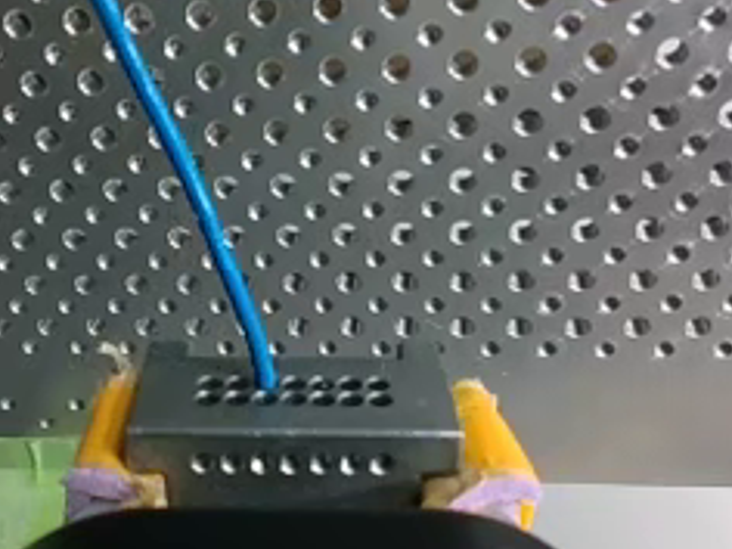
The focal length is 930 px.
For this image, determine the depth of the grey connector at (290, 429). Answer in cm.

11.3 centimetres

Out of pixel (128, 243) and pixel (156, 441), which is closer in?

pixel (156, 441)

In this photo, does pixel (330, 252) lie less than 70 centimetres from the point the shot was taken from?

yes

